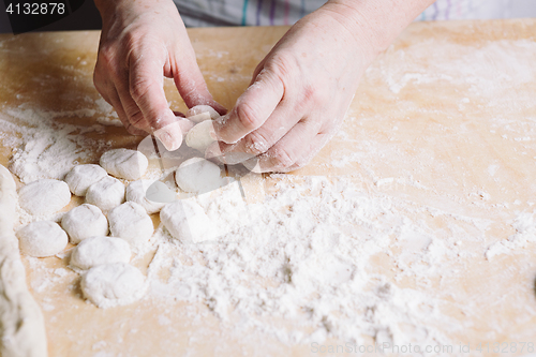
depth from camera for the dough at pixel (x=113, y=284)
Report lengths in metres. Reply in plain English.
In this image, the depth of the dough at pixel (x=113, y=284) is roughly 0.306 m.
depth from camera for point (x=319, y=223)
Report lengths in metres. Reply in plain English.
In this image, the depth of point (x=319, y=223) is roughly 0.352 m.
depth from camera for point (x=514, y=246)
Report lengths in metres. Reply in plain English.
In this image, the depth of point (x=514, y=246) is roughly 0.337 m.
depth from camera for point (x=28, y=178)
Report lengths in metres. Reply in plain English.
In this image, the depth of point (x=28, y=178) is roughly 0.377 m.
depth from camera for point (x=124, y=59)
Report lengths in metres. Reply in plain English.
In this image, the depth of point (x=124, y=59) is roughly 0.365 m.
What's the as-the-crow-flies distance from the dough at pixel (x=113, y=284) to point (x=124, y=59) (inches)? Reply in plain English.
The direct distance between the dough at pixel (x=113, y=284) and point (x=124, y=59) works out to 6.1 in.
